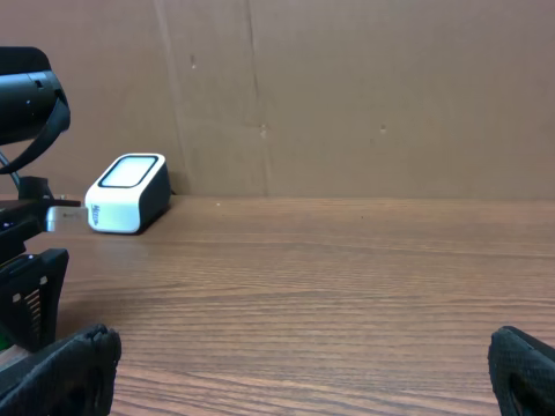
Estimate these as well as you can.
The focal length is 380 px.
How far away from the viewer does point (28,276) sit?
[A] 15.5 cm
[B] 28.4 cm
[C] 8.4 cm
B
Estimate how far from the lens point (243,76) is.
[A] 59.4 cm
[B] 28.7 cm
A
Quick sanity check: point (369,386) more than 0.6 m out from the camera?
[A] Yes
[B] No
B
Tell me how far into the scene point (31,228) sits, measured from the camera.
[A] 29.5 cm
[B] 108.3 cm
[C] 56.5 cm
A
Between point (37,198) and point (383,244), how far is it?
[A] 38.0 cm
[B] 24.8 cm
A
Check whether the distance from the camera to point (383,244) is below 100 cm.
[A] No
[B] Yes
B
